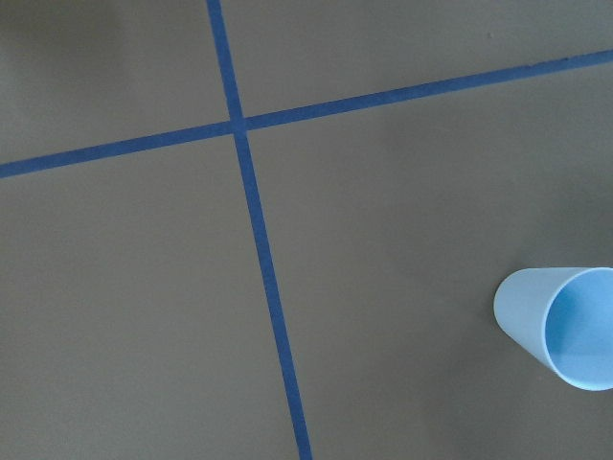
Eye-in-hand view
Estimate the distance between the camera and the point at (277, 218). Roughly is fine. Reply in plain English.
About 34 centimetres.
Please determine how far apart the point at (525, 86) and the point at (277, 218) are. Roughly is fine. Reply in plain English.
Approximately 22 centimetres.
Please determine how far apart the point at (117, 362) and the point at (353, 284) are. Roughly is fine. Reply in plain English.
19 centimetres or so.
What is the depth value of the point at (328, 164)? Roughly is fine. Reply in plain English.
That's 34 centimetres.
